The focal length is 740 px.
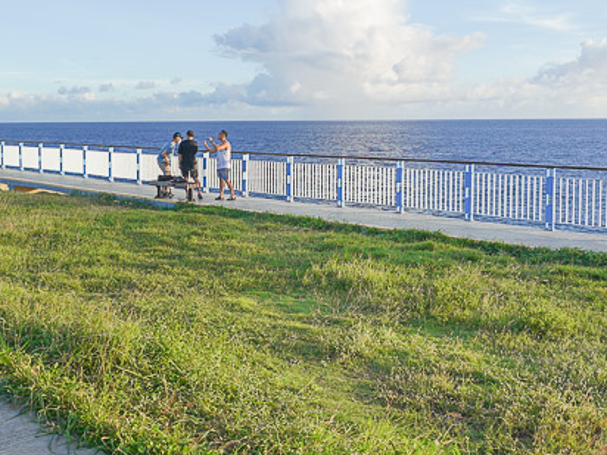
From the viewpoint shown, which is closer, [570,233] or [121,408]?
[121,408]

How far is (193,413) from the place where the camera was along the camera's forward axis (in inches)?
162

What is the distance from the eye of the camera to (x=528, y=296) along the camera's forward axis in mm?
7966

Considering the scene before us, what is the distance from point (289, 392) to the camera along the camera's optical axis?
4689mm

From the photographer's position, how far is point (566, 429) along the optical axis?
4.58 m

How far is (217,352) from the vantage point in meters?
5.19

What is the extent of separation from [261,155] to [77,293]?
40.8 ft

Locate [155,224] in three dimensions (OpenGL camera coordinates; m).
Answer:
(-2.51, 0.06, -12.35)

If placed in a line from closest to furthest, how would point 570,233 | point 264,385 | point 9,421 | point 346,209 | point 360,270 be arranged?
1. point 9,421
2. point 264,385
3. point 360,270
4. point 570,233
5. point 346,209

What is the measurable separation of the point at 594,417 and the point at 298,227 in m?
8.53

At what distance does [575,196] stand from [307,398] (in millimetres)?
10646

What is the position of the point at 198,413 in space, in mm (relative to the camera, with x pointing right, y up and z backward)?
(-586, -996, -4127)

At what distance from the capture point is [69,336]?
16.4ft

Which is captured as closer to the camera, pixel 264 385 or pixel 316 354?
pixel 264 385

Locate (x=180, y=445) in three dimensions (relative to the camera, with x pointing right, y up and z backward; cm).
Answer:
(-59, -101, -356)

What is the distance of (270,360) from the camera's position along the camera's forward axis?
5.44 meters

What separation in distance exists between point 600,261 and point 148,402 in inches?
305

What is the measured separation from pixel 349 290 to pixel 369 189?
8.71m

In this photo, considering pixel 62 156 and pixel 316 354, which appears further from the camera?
pixel 62 156

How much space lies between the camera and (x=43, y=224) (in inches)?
456

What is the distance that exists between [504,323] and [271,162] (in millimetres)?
11277

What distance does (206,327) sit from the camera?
6185mm

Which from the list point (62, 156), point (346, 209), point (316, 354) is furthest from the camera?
point (62, 156)
